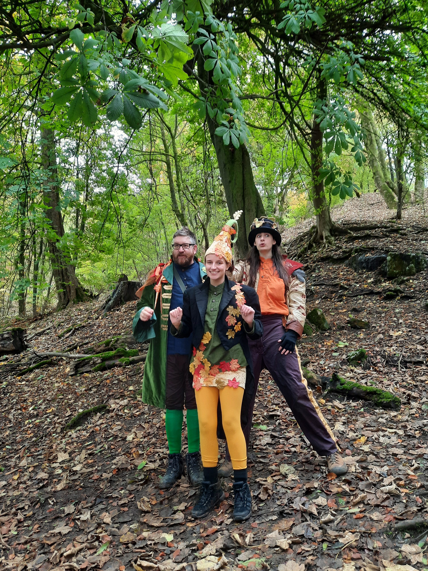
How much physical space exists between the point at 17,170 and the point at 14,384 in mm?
3872

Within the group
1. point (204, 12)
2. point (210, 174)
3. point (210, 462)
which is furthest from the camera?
point (210, 174)

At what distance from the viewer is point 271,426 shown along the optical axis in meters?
3.82

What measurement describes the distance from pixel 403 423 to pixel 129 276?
71.9 feet

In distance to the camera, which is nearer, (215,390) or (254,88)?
(215,390)

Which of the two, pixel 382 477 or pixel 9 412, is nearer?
pixel 382 477

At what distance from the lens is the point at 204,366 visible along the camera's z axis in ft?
8.75

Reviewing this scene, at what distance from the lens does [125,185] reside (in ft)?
22.4

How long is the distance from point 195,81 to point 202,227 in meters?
5.99

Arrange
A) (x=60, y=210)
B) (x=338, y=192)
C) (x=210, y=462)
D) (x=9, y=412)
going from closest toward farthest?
(x=210, y=462) < (x=338, y=192) < (x=9, y=412) < (x=60, y=210)

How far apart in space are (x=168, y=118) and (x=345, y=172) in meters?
11.0

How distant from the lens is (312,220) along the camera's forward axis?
1766 centimetres

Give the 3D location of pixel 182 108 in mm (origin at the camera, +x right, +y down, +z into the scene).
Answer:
(-617, -3477, 6988)

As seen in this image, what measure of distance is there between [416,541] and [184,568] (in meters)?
1.40

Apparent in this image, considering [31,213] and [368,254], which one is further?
[368,254]

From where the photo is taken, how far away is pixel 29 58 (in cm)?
501

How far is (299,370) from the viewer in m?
2.92

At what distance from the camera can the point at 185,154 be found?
9.20 metres

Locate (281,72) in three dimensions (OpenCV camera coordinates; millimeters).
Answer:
(1294, -4065, 6777)

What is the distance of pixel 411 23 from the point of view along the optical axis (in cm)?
531

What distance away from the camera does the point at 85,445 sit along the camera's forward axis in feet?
14.0

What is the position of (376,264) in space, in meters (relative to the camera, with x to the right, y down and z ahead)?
(3.49, -0.44, 7.61)

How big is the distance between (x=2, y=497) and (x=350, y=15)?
791 cm
